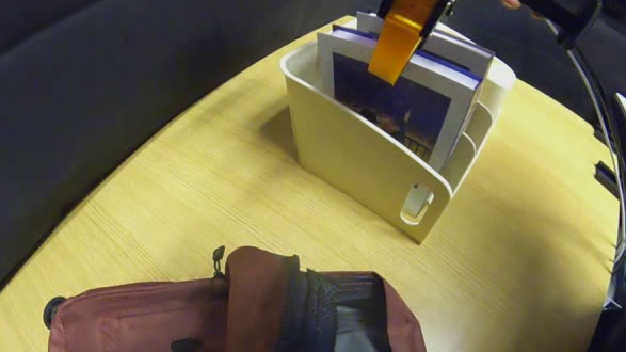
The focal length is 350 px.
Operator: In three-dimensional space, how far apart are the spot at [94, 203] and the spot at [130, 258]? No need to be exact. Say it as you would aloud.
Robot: One hundred thirty-five millimetres
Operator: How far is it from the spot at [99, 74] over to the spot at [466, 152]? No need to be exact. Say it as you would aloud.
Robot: Four hundred twenty-eight millimetres
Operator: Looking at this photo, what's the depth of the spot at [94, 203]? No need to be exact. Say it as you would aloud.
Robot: Four hundred forty-six millimetres
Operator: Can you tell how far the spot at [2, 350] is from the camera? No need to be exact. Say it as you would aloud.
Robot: Two hundred seventy-two millimetres
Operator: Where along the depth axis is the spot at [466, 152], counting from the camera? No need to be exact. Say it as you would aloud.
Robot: Three hundred seventy-six millimetres
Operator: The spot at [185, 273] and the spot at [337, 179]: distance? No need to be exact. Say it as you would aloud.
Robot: Two hundred forty millimetres
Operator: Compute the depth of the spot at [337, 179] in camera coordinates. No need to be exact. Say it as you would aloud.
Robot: Four hundred forty-nine millimetres
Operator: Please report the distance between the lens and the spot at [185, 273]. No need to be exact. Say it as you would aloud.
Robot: Three hundred eighty-five millimetres
